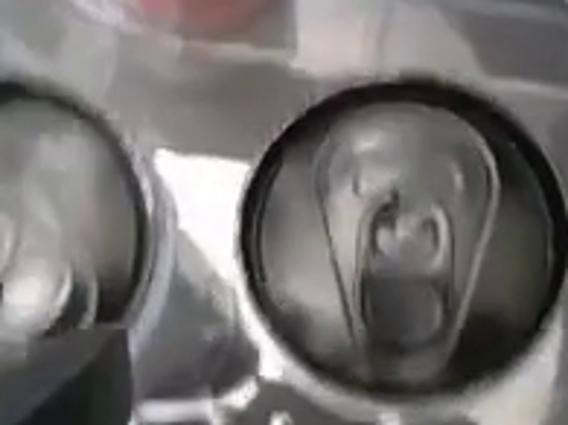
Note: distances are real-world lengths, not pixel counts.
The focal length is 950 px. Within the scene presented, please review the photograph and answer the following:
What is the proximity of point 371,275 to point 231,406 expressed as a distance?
0.542 ft

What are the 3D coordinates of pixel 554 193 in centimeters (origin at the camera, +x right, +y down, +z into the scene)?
(4.5, -0.3, 15.2)

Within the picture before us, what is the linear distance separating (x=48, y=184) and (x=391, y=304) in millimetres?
58

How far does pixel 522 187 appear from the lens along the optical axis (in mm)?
152

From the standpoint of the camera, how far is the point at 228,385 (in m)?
0.30

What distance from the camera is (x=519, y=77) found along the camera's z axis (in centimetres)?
31.6

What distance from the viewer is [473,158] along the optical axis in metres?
0.15

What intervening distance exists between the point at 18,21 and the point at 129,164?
0.645ft

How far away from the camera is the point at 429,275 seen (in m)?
0.15

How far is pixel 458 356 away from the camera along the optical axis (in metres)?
0.15

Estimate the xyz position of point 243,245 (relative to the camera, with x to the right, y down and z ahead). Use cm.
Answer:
(-0.6, 0.5, 15.4)

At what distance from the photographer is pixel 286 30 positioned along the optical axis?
1.063 feet

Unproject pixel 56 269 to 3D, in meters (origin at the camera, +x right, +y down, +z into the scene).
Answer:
(-0.035, 0.009, 0.150)

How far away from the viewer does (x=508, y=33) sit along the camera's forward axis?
28.7cm

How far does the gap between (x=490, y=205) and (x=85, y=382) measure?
0.262ft

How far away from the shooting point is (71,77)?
32.6cm
